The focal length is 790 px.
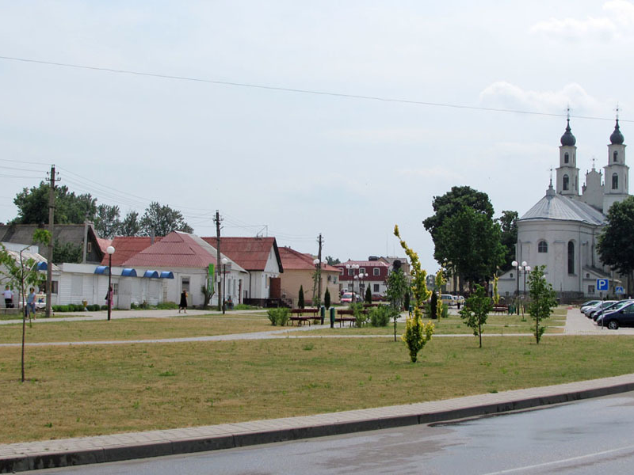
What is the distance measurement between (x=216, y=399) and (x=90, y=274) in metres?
40.5

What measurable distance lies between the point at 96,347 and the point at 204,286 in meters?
41.7

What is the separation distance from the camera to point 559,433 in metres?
10.2

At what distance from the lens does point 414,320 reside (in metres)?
18.9

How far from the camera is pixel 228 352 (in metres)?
21.0

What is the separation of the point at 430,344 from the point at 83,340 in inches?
433

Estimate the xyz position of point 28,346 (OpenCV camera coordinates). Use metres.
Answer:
(-8.02, 3.03, 21.91)

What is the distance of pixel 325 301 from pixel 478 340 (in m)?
40.4

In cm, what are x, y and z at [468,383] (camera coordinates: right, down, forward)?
(287, 277, 1495)

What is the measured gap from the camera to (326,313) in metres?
55.2

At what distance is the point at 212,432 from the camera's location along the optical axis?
9.71 m

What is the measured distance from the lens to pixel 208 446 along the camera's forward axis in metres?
9.37

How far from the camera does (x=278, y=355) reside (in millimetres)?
20452

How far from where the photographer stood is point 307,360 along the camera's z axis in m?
19.0

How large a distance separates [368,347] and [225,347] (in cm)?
428

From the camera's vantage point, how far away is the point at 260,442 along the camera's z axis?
9734 mm

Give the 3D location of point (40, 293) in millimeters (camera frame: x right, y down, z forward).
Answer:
(-17175, 3465, 48951)

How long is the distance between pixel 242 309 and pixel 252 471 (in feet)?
187

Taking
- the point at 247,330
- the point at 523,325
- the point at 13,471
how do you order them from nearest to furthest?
1. the point at 13,471
2. the point at 247,330
3. the point at 523,325

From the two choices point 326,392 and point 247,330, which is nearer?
point 326,392

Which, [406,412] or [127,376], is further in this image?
[127,376]

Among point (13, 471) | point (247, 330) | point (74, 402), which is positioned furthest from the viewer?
point (247, 330)

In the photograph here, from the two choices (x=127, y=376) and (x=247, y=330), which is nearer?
(x=127, y=376)
